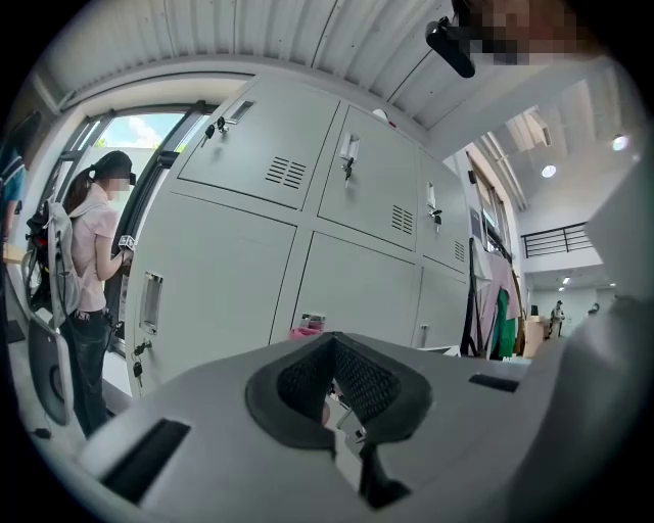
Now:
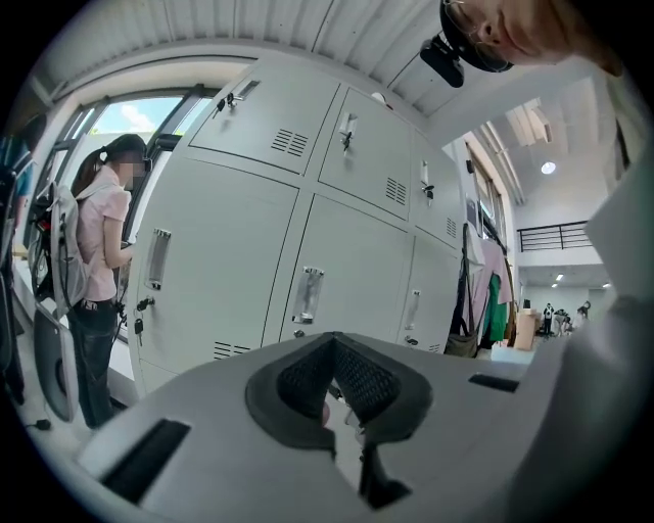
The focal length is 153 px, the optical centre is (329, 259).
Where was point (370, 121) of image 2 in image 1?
[373, 142]
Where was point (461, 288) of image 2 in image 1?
[469, 307]
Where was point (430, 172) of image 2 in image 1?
[436, 192]
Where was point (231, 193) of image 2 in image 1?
[223, 234]
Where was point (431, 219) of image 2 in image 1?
[439, 245]
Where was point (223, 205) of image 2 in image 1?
[215, 248]
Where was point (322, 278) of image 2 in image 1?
[323, 322]
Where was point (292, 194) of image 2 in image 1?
[289, 233]
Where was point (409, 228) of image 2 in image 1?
[416, 259]
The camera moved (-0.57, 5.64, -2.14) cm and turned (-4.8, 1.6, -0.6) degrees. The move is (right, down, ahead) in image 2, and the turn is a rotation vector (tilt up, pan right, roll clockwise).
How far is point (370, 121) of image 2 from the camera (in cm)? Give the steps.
Same point in image 1: (373, 142)
Lens distortion: too large to triangulate
Estimated depth ≈ 36.2 cm
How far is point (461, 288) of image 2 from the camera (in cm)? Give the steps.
Same point in image 1: (469, 307)
Lens distortion: too large to triangulate
Estimated depth ≈ 88.4 cm
